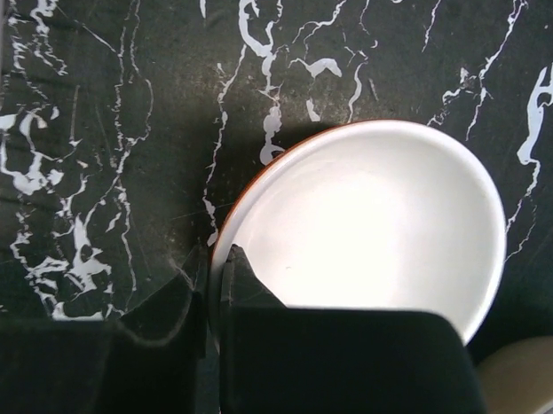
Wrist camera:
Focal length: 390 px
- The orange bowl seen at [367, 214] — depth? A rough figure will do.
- 16 centimeters.
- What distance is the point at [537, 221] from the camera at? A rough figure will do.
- 21 centimeters.
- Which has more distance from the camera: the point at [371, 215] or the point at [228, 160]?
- The point at [228, 160].
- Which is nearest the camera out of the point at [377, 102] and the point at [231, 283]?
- The point at [231, 283].
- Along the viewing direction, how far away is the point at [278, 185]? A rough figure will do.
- 14 centimeters.
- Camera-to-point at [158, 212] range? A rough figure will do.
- 19 centimeters.
